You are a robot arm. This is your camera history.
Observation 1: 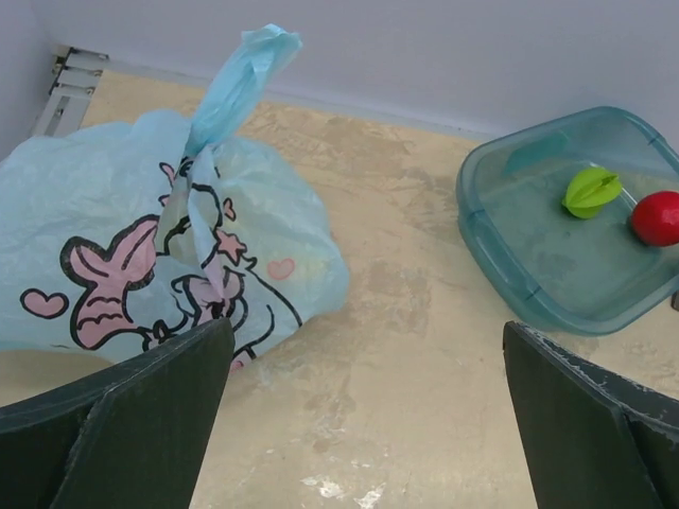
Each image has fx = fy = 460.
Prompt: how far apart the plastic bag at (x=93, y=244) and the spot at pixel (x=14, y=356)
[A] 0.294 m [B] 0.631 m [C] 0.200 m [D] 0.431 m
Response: [C] 0.200 m

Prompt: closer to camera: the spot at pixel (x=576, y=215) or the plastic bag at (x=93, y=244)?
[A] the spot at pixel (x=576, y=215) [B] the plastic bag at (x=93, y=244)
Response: [B] the plastic bag at (x=93, y=244)

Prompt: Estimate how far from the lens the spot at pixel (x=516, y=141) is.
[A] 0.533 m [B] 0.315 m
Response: [A] 0.533 m

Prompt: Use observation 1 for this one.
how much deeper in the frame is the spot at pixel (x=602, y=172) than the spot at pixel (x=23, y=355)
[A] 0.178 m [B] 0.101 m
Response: [A] 0.178 m

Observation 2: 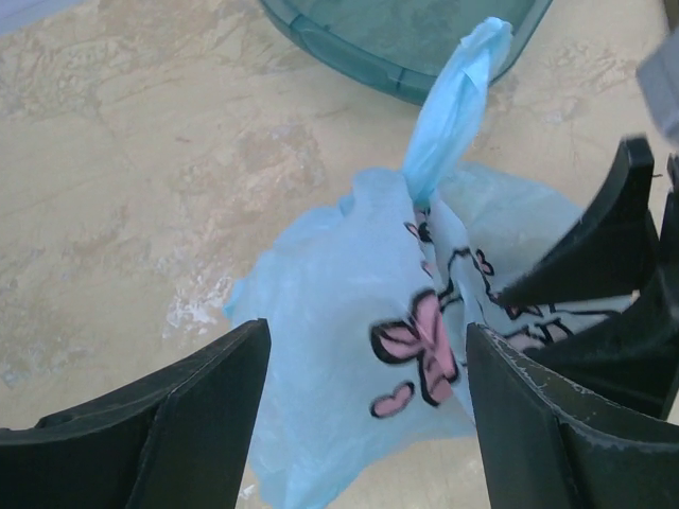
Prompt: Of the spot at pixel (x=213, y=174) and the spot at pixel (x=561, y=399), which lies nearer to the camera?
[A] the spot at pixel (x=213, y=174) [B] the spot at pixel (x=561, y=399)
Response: [B] the spot at pixel (x=561, y=399)

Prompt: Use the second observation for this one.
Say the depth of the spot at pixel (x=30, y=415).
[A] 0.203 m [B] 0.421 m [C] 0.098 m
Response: [B] 0.421 m

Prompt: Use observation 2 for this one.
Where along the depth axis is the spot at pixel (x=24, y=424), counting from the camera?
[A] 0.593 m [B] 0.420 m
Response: [B] 0.420 m

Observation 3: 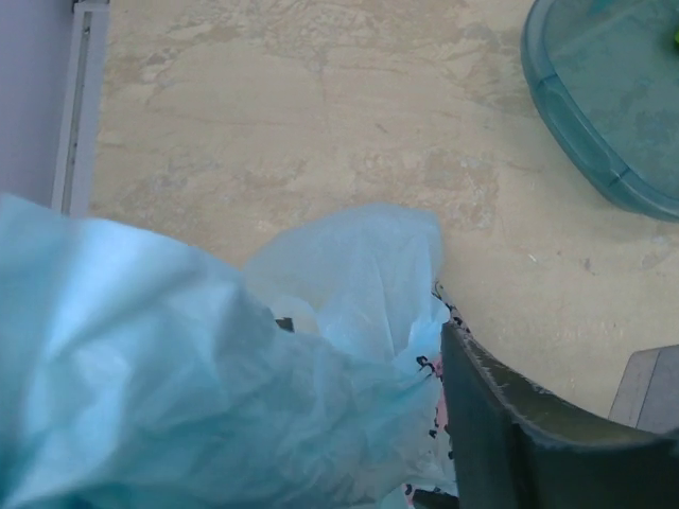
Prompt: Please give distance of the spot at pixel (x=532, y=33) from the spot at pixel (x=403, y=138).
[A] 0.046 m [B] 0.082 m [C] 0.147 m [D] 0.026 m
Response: [C] 0.147 m

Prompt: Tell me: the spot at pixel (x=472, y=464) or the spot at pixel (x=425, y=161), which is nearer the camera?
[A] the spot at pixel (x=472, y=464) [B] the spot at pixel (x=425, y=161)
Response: [A] the spot at pixel (x=472, y=464)

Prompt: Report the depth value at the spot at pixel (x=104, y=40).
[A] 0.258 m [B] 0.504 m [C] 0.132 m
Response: [B] 0.504 m

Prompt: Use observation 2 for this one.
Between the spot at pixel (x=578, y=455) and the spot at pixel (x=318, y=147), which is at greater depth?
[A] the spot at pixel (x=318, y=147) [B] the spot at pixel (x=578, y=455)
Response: [A] the spot at pixel (x=318, y=147)

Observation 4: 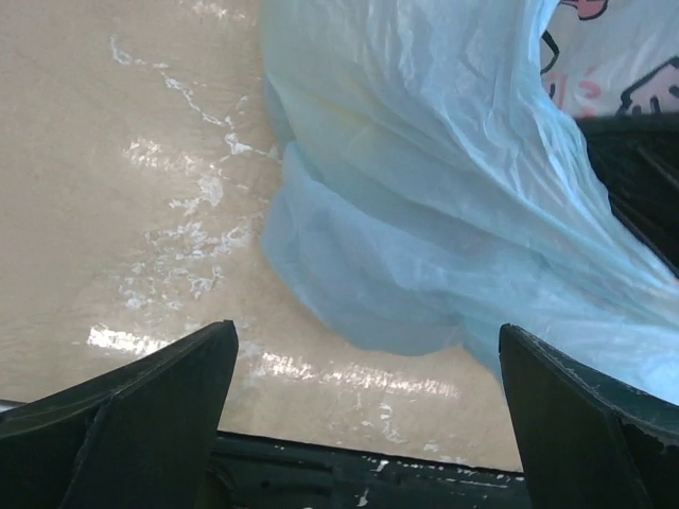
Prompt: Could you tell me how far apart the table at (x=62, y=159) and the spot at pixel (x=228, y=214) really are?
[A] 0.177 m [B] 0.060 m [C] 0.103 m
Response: [C] 0.103 m

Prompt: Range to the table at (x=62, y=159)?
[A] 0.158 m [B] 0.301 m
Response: [B] 0.301 m

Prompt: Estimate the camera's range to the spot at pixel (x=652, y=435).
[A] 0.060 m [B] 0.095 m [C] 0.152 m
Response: [A] 0.060 m

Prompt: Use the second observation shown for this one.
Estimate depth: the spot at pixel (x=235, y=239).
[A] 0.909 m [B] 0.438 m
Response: [B] 0.438 m

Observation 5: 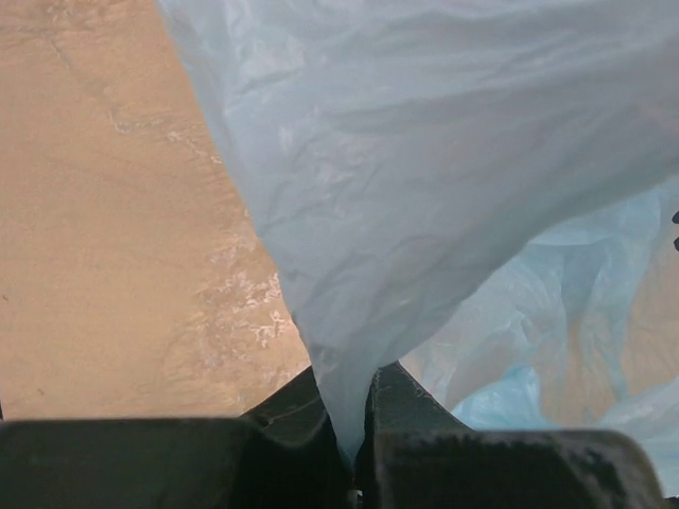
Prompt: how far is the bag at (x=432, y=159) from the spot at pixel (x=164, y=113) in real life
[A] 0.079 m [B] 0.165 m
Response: [B] 0.165 m

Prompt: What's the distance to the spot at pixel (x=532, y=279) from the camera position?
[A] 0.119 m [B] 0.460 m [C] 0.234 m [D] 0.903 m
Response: [C] 0.234 m

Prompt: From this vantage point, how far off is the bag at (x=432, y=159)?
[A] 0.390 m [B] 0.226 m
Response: [B] 0.226 m

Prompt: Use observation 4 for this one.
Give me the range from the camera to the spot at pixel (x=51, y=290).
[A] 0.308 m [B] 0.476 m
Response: [A] 0.308 m

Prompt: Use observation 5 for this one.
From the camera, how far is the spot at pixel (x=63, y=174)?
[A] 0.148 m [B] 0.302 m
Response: [B] 0.302 m

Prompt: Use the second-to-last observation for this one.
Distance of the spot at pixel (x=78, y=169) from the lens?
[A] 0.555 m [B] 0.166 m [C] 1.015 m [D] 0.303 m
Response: [D] 0.303 m

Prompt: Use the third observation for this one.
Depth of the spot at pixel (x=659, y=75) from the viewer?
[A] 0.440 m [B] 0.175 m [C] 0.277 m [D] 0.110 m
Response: [A] 0.440 m

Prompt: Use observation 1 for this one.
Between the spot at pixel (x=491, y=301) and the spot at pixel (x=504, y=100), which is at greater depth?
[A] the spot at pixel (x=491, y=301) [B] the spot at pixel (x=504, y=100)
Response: [B] the spot at pixel (x=504, y=100)

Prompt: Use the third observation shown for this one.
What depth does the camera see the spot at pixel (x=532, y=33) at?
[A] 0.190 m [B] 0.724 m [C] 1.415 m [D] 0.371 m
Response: [D] 0.371 m

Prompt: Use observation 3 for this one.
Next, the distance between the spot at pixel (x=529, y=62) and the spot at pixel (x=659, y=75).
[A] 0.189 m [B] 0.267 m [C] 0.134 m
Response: [A] 0.189 m

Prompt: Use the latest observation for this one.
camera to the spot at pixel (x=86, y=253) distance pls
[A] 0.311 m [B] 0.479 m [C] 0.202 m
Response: [A] 0.311 m

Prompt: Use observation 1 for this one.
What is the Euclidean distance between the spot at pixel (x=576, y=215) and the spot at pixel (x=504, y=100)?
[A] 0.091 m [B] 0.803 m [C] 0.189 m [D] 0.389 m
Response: [C] 0.189 m

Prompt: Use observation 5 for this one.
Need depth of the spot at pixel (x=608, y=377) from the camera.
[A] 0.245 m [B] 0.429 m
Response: [A] 0.245 m

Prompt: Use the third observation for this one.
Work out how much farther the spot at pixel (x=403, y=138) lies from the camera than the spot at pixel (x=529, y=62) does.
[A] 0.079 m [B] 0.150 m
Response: [A] 0.079 m

